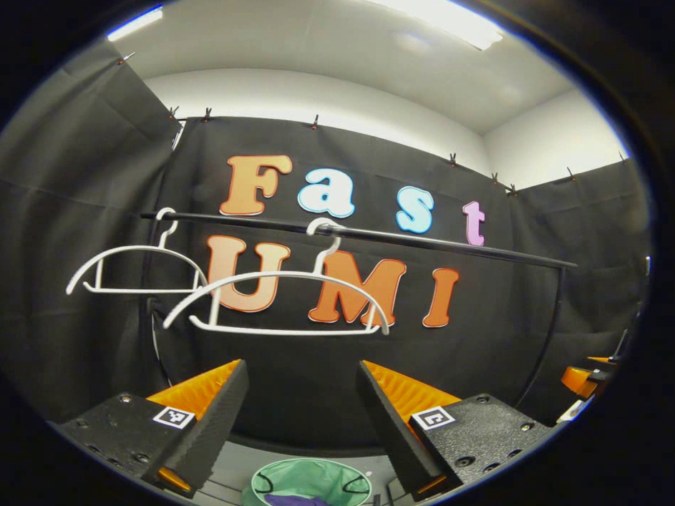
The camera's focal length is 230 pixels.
| depth to the spot at pixel (258, 368) | 77.7 cm |
| dist the spot at pixel (406, 159) to the spot at pixel (492, 184) | 53.0 cm |
| dist the spot at pixel (354, 401) to the spot at pixel (353, 233) | 93.8 cm |
| depth gap the spot at pixel (422, 145) vs the spot at pixel (122, 253) | 59.4 cm |
